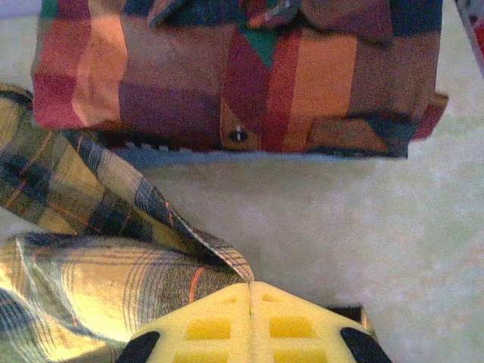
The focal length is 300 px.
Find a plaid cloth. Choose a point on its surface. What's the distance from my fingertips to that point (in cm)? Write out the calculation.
Where the fingertips would meet: at (249, 297), depth ≈ 9.3 cm
Plaid cloth: at (331, 77), depth ≈ 18.3 cm
Ahead = object depth − fingertip depth = 18.3 − 9.3 = 9.0 cm
Right of the fingertips ≈ 5.3 cm
Down from the fingertips ≈ -10.2 cm
Total distance = √(ahead² + right² + down²) = √(9.0² + 5.3² + (-10.2)²) = 14.6 cm
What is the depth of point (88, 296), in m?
0.15
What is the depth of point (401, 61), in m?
0.18
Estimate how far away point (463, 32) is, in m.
0.34
